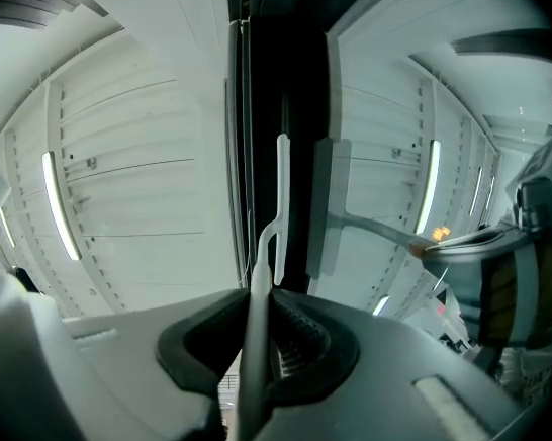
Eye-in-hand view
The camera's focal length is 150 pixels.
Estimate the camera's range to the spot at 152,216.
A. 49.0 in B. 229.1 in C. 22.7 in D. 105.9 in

A. 49.0 in

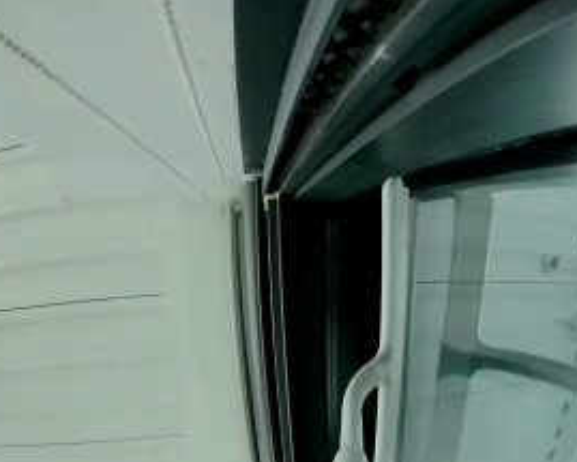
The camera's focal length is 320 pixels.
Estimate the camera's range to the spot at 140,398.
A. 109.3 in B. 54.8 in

B. 54.8 in

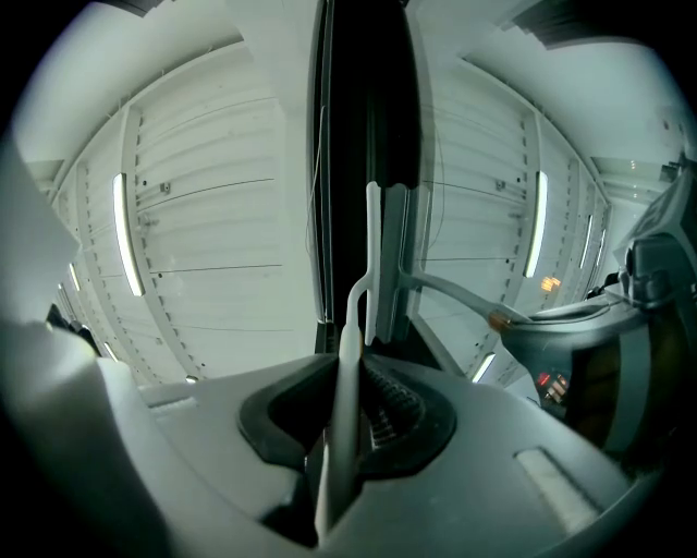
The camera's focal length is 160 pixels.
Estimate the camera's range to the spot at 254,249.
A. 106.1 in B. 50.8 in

B. 50.8 in

